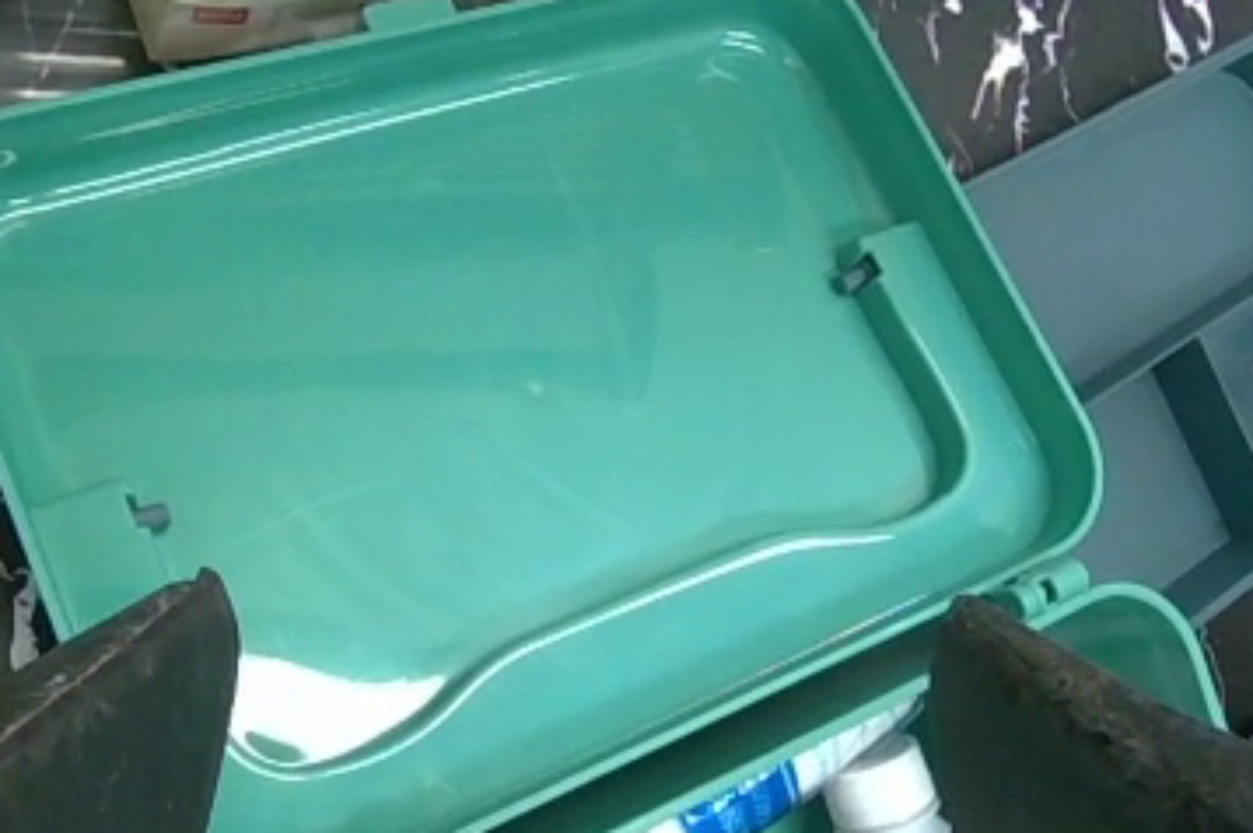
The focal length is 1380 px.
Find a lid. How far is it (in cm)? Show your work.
Location: (582, 369)
Opposite edges: (344, 44), (672, 741)
Size in pixels = sqrt((672 - 344)**2 + (741 - 44)**2) = 770 px
Physical size ~ 15.6 cm
Distance = focal length * physical size / size in pixels = 1380 * 15.6 / 770 = 28.0 cm
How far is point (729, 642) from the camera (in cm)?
27.4
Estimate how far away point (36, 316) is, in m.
0.26
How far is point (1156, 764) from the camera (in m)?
0.09
